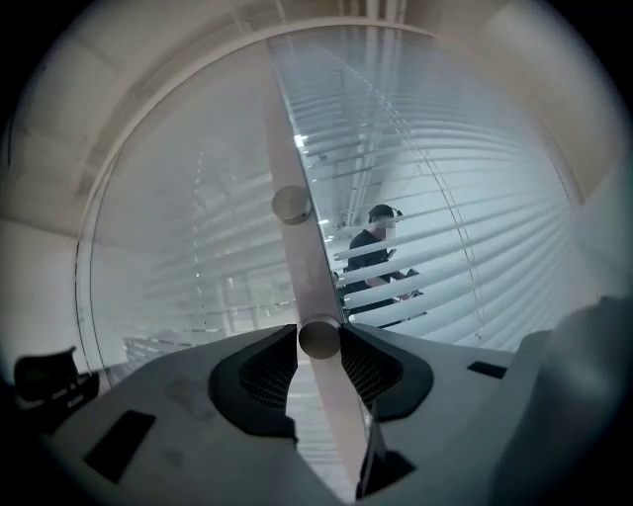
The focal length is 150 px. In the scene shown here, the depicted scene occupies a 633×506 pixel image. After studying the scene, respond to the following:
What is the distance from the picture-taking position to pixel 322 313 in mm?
121

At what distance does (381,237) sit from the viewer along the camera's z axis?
0.135 metres

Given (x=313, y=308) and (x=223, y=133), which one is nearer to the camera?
(x=313, y=308)

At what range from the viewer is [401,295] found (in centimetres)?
12.4

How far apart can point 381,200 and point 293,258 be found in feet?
0.336

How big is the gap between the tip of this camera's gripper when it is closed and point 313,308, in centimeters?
1.6

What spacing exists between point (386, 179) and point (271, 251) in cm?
14.4

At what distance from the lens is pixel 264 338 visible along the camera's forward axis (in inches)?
2.96

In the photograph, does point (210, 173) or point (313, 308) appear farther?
point (210, 173)

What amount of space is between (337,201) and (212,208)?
154 mm

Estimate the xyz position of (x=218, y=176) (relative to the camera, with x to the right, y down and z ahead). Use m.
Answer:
(-0.132, -0.100, 0.162)

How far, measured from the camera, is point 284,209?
0.115 meters

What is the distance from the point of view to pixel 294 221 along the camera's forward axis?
0.120 m

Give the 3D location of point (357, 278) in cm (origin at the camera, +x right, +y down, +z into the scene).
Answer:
(3.5, 2.4, 13.3)

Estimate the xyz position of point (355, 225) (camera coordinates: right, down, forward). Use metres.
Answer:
(0.035, -0.025, 0.139)

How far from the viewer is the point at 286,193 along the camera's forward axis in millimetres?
116

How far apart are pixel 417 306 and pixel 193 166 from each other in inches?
13.61

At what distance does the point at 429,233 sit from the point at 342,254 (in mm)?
95

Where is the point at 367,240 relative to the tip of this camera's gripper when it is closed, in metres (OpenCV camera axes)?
(0.038, -0.064, 0.026)

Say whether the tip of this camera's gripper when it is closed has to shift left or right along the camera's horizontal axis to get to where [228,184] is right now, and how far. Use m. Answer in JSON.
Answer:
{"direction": "left", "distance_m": 0.119}

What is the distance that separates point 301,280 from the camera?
0.119 meters

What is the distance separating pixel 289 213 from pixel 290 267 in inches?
1.71

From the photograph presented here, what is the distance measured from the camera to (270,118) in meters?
0.152
